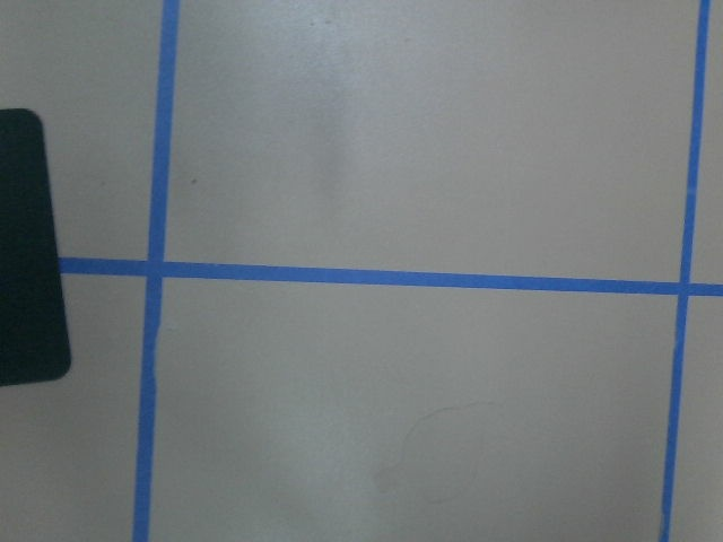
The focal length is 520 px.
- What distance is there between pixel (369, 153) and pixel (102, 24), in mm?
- 183 mm
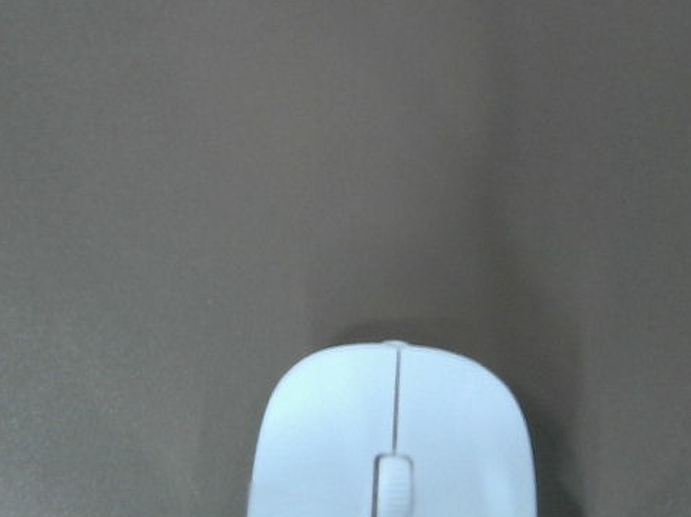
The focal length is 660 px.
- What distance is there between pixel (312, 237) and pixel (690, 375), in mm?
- 90 mm
